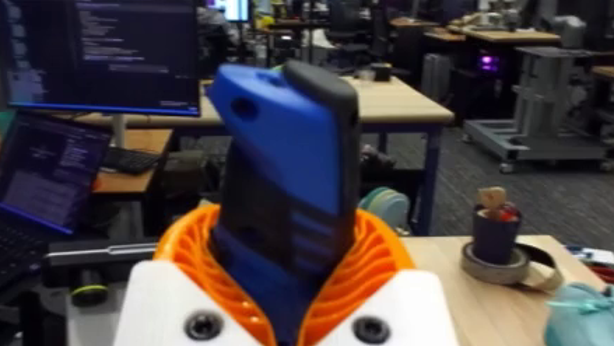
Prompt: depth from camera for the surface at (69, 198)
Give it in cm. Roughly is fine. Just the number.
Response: 95

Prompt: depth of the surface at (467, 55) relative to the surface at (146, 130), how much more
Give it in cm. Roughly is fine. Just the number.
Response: 335

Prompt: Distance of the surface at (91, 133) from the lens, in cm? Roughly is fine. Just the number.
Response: 98

